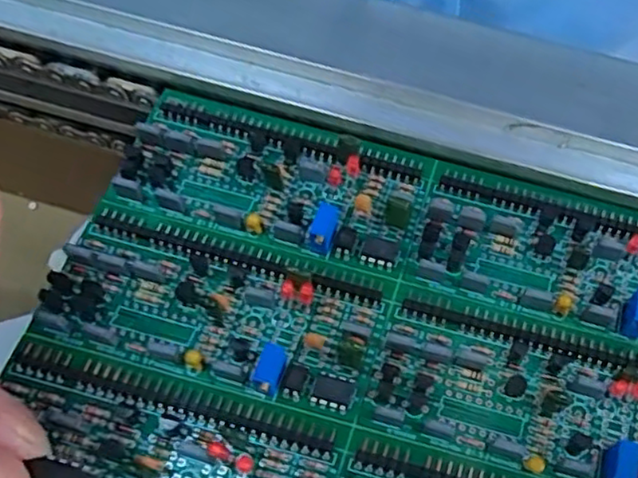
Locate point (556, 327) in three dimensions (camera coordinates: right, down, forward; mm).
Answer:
(61, 23, 153)

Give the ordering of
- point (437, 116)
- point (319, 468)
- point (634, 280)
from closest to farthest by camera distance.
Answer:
point (319, 468) < point (634, 280) < point (437, 116)

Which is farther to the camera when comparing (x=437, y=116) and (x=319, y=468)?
(x=437, y=116)

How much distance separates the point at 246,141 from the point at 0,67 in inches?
3.40

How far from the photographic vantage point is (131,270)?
168 millimetres

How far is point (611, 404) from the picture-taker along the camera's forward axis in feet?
0.461

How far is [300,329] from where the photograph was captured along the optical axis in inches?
6.18

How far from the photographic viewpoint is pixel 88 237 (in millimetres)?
173

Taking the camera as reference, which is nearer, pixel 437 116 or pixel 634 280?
pixel 634 280

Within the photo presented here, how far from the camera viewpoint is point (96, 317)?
6.36 inches

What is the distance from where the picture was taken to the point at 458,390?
5.72 inches

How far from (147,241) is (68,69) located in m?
0.070

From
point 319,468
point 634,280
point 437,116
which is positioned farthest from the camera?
point 437,116

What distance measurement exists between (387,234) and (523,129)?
0.049 m

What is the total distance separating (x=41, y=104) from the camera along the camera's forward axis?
237 mm

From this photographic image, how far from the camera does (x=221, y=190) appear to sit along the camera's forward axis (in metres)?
0.181

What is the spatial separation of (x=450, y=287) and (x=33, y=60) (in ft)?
0.478

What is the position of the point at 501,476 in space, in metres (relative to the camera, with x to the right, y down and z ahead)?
(0.042, 0.055, 0.133)

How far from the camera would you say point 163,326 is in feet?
0.523

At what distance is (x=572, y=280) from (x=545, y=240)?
0.013 m

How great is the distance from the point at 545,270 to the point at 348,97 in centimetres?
7.5

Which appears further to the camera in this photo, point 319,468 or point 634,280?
point 634,280

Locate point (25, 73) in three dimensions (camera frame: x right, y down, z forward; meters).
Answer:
(-0.089, -0.049, 0.218)
